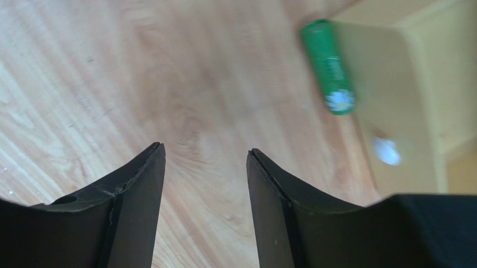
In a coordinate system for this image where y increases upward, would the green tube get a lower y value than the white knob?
No

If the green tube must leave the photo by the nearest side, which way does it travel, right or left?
Right

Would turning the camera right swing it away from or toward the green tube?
Toward

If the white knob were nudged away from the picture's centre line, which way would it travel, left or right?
Right

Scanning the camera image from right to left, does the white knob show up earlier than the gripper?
Yes

